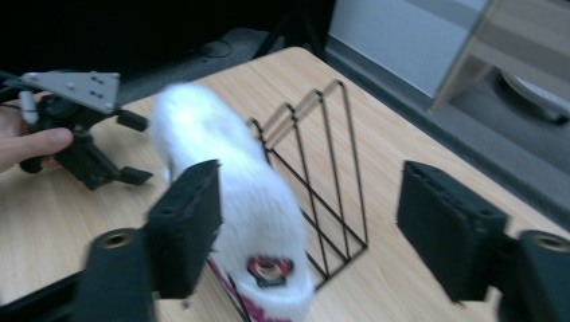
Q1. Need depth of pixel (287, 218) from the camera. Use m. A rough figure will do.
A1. 0.20

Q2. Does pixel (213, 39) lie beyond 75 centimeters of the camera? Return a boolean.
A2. true

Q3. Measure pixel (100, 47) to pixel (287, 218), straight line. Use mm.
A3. 1436

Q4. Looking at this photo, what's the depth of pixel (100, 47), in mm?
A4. 1264

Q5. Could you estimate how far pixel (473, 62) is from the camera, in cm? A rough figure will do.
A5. 135

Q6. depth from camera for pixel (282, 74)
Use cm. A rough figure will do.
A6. 56

